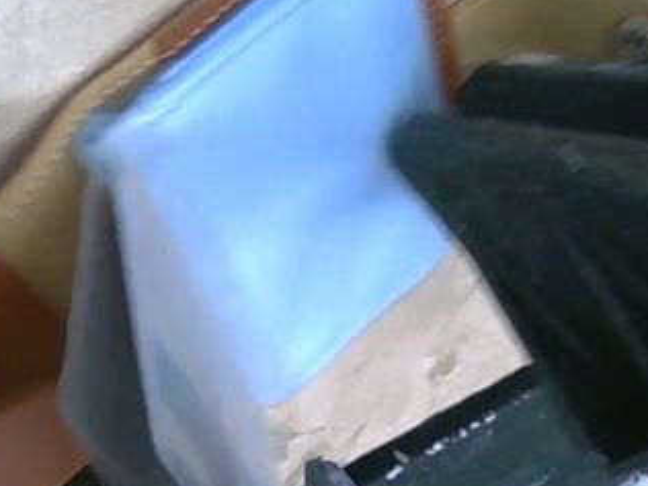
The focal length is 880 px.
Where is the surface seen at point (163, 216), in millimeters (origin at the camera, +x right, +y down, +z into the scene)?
(-29, -5, 159)

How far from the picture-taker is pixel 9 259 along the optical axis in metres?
0.149

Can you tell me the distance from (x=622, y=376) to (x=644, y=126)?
0.162 ft

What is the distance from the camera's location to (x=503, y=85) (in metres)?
0.194

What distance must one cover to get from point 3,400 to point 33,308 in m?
0.021

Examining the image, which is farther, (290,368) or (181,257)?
(290,368)

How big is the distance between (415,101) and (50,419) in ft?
0.331

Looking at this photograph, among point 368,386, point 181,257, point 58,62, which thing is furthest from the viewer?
point 368,386

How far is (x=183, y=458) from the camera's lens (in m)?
0.136

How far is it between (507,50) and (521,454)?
0.199 m

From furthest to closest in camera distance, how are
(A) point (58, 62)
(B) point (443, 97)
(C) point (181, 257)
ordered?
1. (B) point (443, 97)
2. (C) point (181, 257)
3. (A) point (58, 62)

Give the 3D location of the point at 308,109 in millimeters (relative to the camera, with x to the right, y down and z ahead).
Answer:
(-3, -25, 173)

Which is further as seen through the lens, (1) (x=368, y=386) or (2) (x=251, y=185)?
(1) (x=368, y=386)

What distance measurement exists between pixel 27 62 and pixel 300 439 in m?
0.146

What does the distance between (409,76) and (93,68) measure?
69mm

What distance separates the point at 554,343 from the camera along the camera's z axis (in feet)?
0.588

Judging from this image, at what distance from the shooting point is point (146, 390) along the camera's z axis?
0.131 metres

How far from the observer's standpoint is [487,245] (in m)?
0.186

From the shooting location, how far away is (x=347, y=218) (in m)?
0.195

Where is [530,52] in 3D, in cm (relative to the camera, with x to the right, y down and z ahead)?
(4.6, -4.2, 20.5)

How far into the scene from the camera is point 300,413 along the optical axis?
241mm

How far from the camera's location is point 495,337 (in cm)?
29.4

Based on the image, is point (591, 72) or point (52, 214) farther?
point (591, 72)
